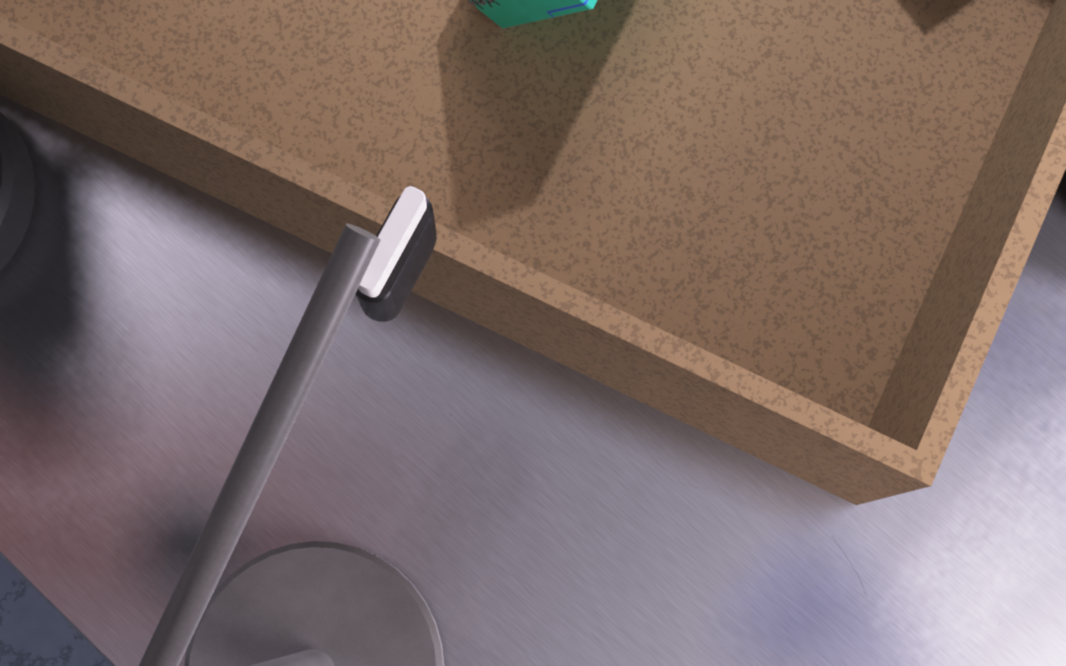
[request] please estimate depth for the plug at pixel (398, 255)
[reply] 31.6 cm.
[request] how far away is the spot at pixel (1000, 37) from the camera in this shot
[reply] 67.1 cm.
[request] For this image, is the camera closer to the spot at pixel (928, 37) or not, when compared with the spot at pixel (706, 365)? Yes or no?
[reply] No.
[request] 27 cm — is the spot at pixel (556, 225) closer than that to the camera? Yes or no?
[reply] No.
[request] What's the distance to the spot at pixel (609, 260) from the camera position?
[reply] 64.6 cm.
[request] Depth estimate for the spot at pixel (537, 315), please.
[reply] 55.4 cm.
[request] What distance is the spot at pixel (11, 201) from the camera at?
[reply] 62.5 cm.
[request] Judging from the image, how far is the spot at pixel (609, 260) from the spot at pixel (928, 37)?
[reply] 21.4 cm.
